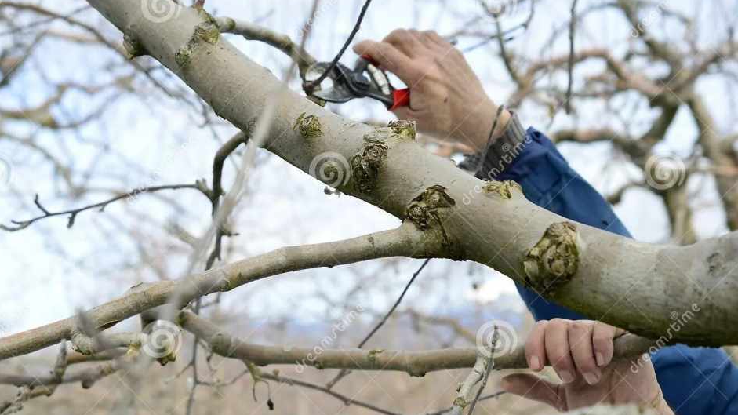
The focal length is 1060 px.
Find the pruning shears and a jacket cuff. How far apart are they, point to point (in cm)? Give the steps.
Pruning shears: pixel (356, 83), depth ≈ 89.0 cm
Jacket cuff: pixel (498, 151), depth ≈ 94.7 cm
Difference across the image ≈ 13.8 cm
Depth difference = 94.7 - 89.0 = 5.7 cm
Total distance = √(difference across the image² + depth difference²) = √(13.8² + 5.7²) = 14.9 cm
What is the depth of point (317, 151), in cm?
66.7
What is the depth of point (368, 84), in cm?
90.0
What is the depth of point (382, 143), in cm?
65.1
